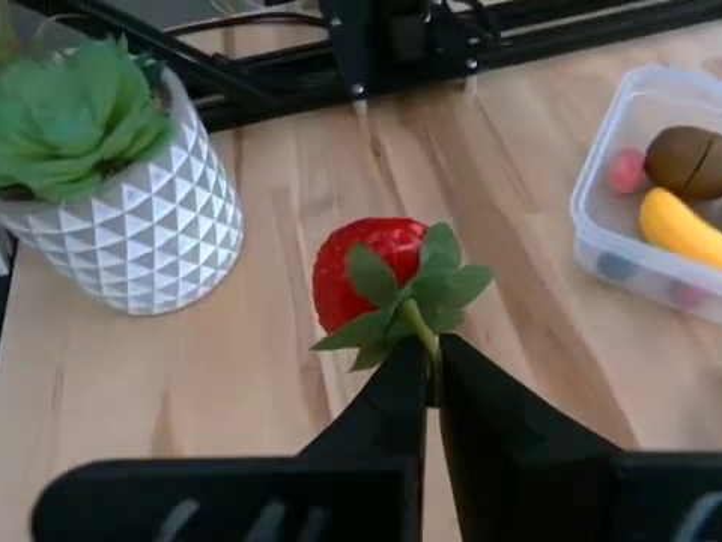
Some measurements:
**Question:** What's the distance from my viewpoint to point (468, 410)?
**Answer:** approx. 7.3 cm

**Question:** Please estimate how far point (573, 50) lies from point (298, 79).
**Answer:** approx. 26.6 cm

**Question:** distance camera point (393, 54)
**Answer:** approx. 43.3 cm

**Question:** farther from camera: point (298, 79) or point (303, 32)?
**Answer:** point (303, 32)

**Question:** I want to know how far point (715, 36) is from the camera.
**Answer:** approx. 45.1 cm

